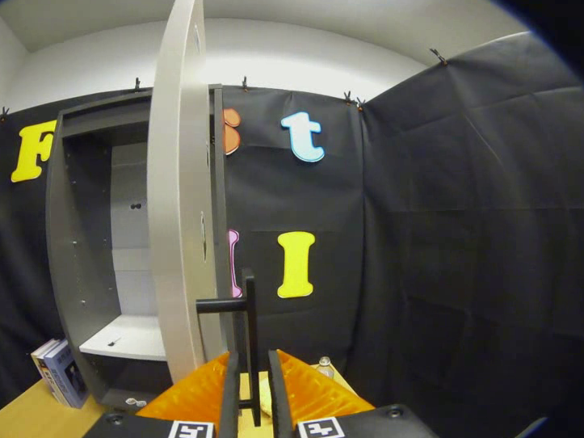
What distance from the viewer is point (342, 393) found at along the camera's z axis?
3.23 inches

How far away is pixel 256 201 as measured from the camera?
39.26 inches

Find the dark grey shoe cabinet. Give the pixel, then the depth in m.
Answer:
(77,223), 0.471 m

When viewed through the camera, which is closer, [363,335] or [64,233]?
[64,233]

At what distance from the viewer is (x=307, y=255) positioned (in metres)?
1.042

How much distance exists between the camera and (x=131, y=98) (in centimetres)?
43.7

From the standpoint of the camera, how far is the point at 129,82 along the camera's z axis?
88.9 centimetres

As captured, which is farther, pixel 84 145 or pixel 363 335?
pixel 363 335

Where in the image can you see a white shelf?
(128, 336)

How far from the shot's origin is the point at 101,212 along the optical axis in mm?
590

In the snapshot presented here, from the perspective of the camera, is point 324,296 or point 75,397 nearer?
point 75,397

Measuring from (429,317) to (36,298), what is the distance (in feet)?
4.939

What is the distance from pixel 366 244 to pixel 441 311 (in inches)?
18.15

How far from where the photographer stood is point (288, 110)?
1067 millimetres

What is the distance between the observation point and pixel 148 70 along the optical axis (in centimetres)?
91.7

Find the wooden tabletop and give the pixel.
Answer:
(30, 428)

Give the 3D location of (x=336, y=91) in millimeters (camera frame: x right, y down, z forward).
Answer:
(243, -722, 1166)

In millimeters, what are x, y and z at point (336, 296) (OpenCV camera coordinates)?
(196, 370, 1065)

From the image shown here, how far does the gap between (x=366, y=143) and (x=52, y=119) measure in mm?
1438

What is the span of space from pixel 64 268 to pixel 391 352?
3.954 ft
